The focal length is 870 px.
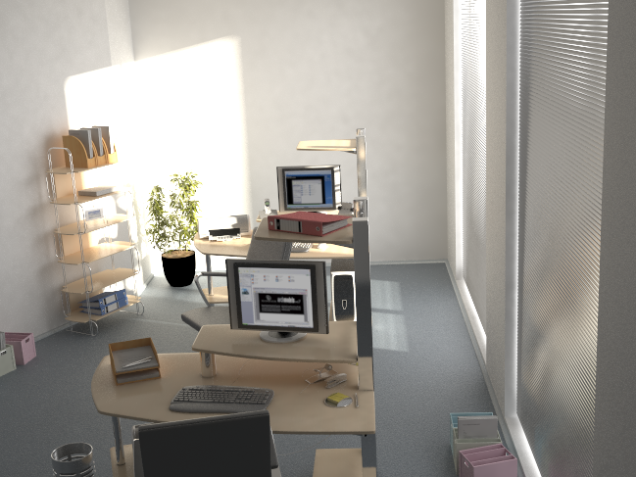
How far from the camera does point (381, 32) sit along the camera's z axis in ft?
27.1

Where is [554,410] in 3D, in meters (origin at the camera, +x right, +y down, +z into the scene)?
(1.13, 0.82, 4.16)

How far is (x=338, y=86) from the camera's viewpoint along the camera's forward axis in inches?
331

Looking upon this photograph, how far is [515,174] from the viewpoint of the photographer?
16.2 ft

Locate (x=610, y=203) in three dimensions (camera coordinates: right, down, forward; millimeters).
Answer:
(948, -115, 2833)

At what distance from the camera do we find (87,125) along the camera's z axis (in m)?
7.48

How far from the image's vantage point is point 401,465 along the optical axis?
4.90 meters

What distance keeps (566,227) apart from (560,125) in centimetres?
45

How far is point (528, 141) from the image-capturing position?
15.0 ft

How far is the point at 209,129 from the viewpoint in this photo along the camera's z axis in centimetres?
858

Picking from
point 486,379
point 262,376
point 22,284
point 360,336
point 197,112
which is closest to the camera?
point 360,336

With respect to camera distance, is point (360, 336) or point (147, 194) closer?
point (360, 336)

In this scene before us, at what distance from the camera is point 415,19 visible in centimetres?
822

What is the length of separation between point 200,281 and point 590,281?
562 cm

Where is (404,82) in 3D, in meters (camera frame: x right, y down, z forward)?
(0.83, -1.50, 8.37)

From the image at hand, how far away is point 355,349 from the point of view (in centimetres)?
425

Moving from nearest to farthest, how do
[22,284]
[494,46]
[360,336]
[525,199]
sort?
[360,336], [525,199], [494,46], [22,284]

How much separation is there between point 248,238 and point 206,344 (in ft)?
9.14

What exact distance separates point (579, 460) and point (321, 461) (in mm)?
1514

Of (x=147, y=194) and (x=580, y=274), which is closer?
(x=580, y=274)

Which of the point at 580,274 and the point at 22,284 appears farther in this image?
the point at 22,284

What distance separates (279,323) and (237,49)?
15.2 feet

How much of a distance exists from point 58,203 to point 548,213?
4.24 meters
